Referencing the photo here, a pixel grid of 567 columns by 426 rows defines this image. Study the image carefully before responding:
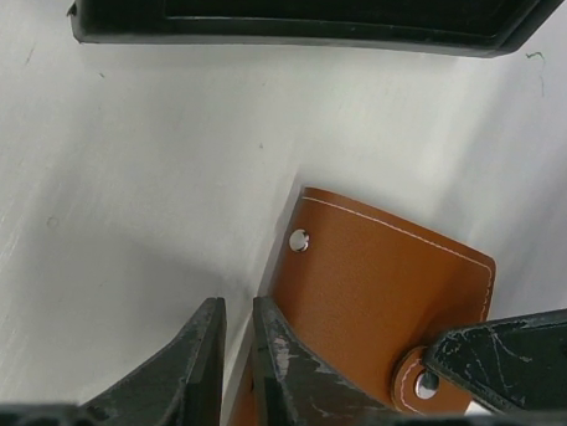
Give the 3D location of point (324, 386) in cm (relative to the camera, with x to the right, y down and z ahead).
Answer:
(0.6, 2.8, 8.4)

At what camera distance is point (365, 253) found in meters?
0.158

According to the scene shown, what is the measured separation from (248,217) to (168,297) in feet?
0.105

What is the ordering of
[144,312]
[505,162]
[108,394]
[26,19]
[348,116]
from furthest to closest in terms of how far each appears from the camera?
[505,162]
[348,116]
[144,312]
[26,19]
[108,394]

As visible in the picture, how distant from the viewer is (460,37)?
14.4 centimetres

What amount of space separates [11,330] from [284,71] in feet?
0.327

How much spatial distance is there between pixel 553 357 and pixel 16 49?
6.16 inches

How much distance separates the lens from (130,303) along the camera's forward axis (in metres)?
0.137

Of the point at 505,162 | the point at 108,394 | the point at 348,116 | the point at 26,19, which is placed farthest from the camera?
the point at 505,162

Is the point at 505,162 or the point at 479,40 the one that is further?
the point at 505,162

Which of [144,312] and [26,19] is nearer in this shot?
[26,19]

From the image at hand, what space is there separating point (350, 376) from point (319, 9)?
0.332 feet

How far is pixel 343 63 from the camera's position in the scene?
164mm

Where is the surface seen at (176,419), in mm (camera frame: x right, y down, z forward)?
(-14, 28, 70)

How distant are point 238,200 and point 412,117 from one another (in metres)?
0.068

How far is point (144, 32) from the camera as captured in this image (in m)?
0.103

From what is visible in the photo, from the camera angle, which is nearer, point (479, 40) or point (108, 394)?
point (108, 394)

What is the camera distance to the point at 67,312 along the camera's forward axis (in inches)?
5.09

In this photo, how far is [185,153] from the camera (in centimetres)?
14.2

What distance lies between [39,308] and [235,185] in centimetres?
6.1

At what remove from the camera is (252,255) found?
0.508 ft

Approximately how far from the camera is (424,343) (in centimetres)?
17.1

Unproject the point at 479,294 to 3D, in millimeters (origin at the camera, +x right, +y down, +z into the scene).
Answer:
(64, 27, 180)
